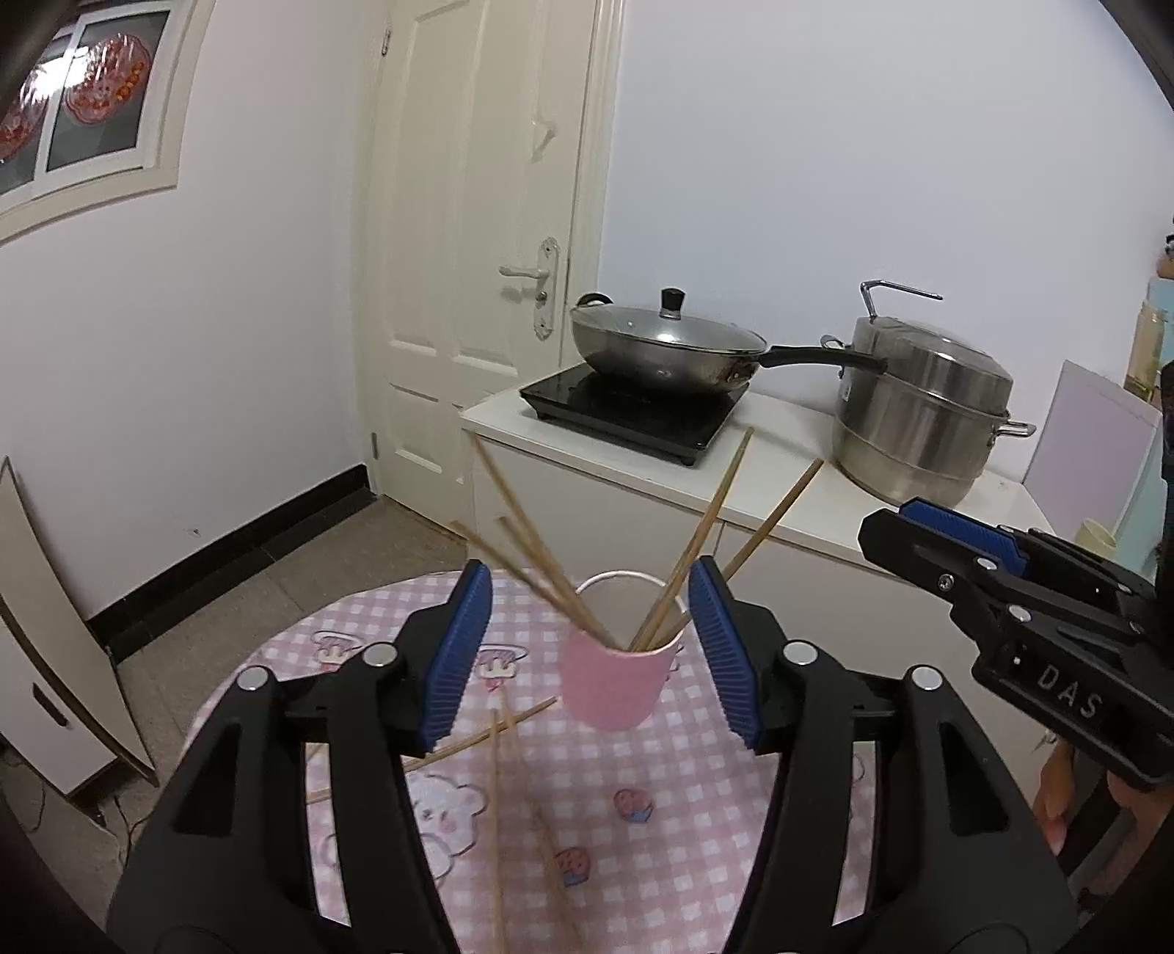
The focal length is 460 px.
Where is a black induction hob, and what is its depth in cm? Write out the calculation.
Position in the image: (666, 425)
Endpoints: (525, 399), (721, 426)
Size in the image = √((721 − 525)² + (426 − 399)²) = 198 px
Actual size ≈ 28.1 cm
Distance from the camera = focal length × actual size ÷ size in the image = 460 × 28.1 ÷ 198 = 65.3 cm
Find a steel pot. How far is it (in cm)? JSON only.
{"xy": [915, 432], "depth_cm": 49.3}
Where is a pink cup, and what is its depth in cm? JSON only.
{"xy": [609, 687], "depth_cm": 28.1}
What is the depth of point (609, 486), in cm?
57.2
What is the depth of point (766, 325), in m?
0.86
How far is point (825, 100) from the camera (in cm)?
60.6
